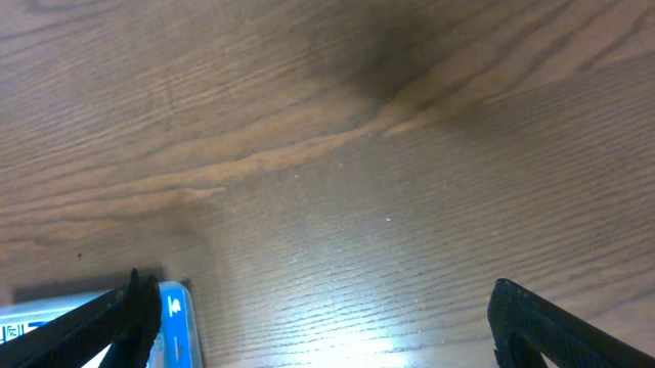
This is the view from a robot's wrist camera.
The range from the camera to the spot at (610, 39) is 227 mm.
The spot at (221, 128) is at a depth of 284 mm.
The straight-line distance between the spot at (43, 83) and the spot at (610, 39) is 483 mm.
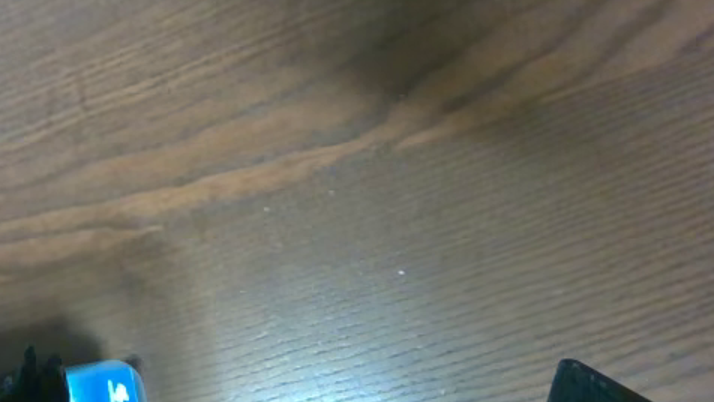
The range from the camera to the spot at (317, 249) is 261 mm.
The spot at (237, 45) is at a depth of 273 mm.
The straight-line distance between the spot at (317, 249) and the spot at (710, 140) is 195 mm.
